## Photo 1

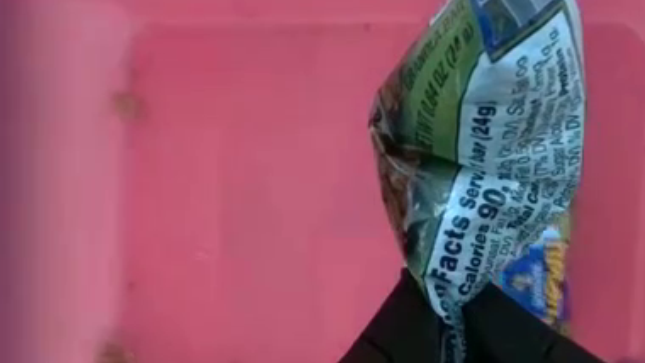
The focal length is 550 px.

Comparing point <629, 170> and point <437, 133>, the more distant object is point <629, 170>.
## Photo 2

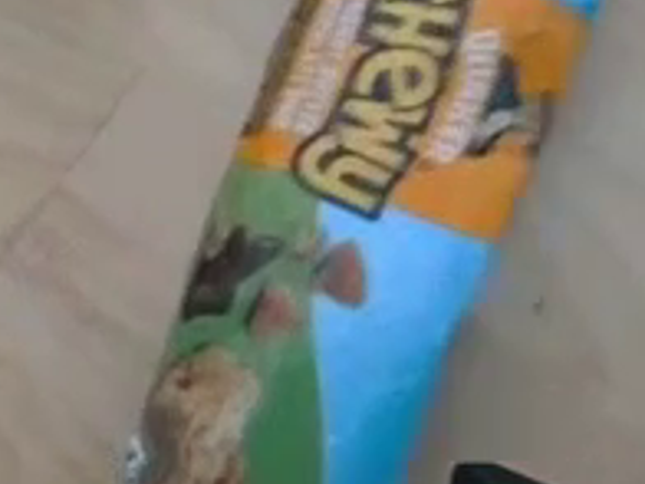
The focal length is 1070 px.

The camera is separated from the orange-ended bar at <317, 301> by 0.128 m.
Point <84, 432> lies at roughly 0.152 m from the camera.
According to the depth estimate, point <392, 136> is 0.134 m from the camera.
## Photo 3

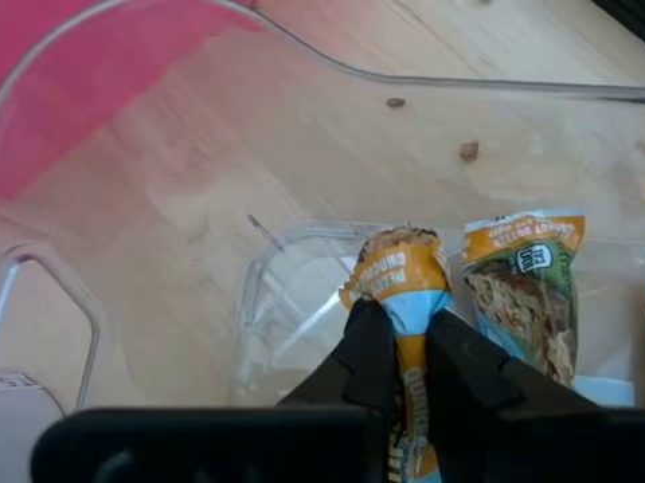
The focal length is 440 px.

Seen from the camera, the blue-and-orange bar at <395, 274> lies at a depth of 0.091 m.
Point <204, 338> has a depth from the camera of 0.158 m.
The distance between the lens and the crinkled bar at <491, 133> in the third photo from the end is 0.081 m.
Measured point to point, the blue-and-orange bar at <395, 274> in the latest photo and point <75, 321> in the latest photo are 0.129 m apart.
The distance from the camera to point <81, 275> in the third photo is 0.167 m.
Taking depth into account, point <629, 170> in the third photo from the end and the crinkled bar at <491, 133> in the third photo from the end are 0.151 m apart.
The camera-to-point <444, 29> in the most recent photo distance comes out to 0.177 m.
